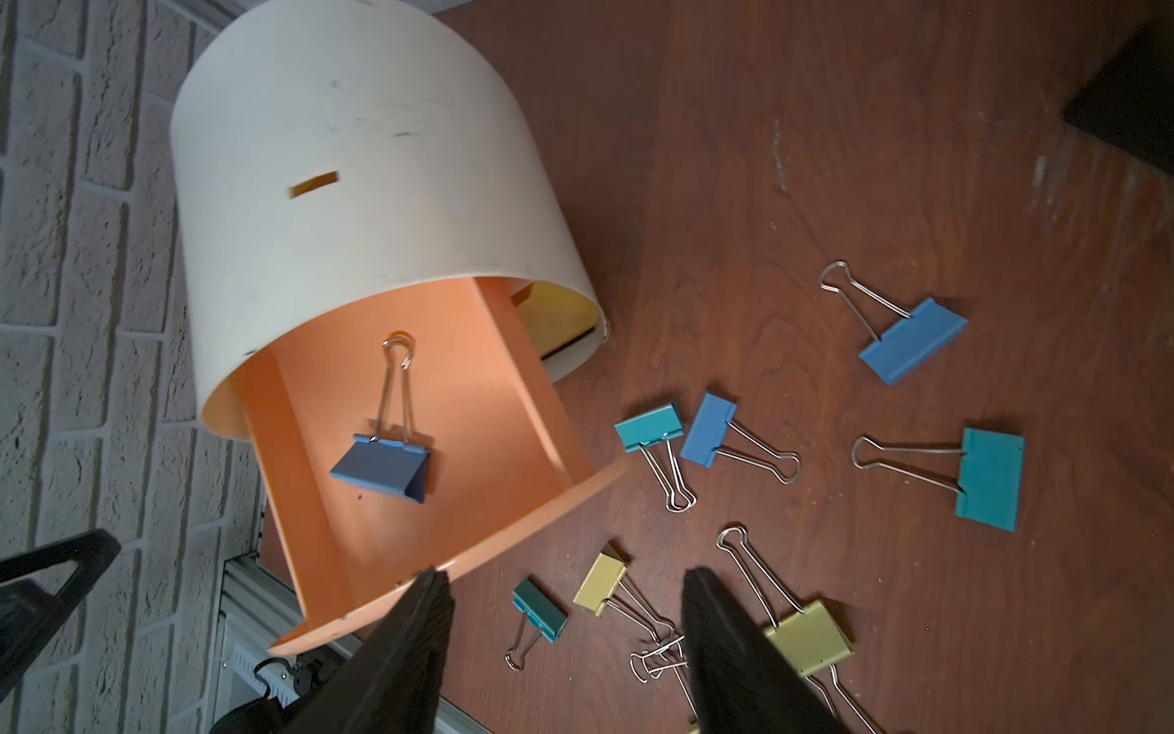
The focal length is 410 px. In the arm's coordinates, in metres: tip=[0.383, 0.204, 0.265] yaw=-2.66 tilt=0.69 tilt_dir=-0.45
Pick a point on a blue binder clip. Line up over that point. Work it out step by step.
Blue binder clip: at (927, 329)
Going straight down, the gripper lands at: (712, 455)
Gap right in the picture ≈ 0.132 m
Gap up in the picture ≈ 0.082 m
Picture right, in the arm's axes = (cos(yaw), sin(yaw)) = (cos(-2.66), sin(-2.66)) = (-0.886, -0.463)
Picture up, in the arm's axes = (-sin(yaw), cos(yaw)) = (0.463, -0.886)
Move = gap right × picture right + gap up × picture up = 0.132 × (-0.886, -0.463) + 0.082 × (0.463, -0.886) = (-0.079, -0.134) m
Target = tip + move = (0.383, 0.204) + (-0.079, -0.134) = (0.304, 0.070) m
Distance to move = √((-0.079)² + (-0.134)²) = 0.156 m
Lined up to begin with (within 0.02 m)? 0.156 ≥ 0.02, so no
